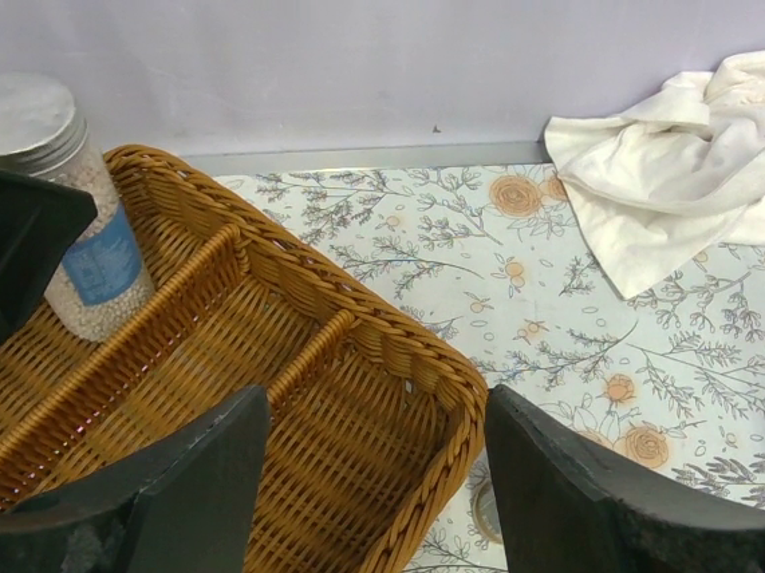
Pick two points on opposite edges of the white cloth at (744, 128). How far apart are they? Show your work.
Actual span ~ 13.9 cm
Opposite edges: (733, 56), (762, 244)
Span in the image = sqrt((762 - 733)**2 + (244 - 56)**2) = 190 px
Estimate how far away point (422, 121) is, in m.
0.46
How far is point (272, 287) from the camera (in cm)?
38.1
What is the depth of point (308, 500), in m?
0.34
